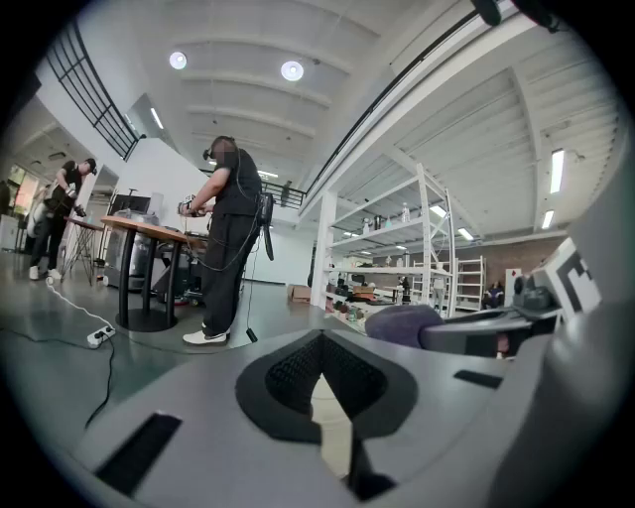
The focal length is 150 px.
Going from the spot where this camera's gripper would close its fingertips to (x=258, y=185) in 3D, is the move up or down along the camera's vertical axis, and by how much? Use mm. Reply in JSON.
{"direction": "up", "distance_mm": 588}

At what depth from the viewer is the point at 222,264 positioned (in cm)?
88.0

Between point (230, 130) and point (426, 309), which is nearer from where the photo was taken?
point (426, 309)

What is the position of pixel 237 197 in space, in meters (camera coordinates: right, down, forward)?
(-0.555, -0.393, 0.919)

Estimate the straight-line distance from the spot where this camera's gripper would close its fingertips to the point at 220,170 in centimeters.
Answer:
119.0

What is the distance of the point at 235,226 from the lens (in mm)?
916

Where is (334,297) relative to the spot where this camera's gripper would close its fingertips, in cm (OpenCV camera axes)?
(23.8, 58.8, 212.0)

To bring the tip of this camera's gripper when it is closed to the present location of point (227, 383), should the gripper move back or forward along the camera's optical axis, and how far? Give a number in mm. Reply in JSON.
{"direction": "back", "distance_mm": 62}

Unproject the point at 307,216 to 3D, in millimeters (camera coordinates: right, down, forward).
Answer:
(-358, -1184, 4515)

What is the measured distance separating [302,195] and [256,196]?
4914 millimetres

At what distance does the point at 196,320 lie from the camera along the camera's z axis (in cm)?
114.6

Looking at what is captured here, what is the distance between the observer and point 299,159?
588.5 centimetres

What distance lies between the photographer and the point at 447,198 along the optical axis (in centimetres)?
132.8

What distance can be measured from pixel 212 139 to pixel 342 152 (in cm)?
623.2

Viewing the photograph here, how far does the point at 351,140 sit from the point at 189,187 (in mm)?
3627

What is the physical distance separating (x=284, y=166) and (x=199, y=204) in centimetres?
676.5

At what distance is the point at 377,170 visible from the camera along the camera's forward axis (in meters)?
2.437

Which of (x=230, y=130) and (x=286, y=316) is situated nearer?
(x=286, y=316)

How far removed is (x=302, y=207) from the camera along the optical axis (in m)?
4.605

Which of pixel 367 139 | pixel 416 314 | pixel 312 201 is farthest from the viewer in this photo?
pixel 312 201

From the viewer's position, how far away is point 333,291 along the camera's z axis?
2.393 meters

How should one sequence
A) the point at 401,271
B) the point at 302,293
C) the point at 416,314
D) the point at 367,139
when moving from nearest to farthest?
1. the point at 416,314
2. the point at 401,271
3. the point at 367,139
4. the point at 302,293

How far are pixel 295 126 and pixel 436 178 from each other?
4666 millimetres

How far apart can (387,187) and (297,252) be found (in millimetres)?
4263

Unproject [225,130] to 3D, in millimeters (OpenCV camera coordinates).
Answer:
(-3599, -4843, 4243)

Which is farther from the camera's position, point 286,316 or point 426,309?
point 286,316

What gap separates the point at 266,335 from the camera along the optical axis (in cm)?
120.6
